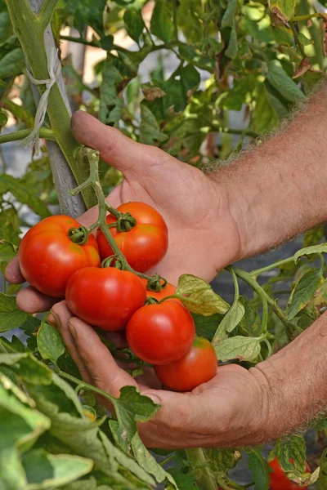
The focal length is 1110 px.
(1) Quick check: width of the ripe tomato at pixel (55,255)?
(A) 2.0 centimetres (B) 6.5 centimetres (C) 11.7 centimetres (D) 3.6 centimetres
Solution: (B) 6.5 centimetres
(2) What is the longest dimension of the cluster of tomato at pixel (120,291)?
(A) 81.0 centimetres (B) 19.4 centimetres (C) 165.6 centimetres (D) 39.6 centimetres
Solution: (B) 19.4 centimetres
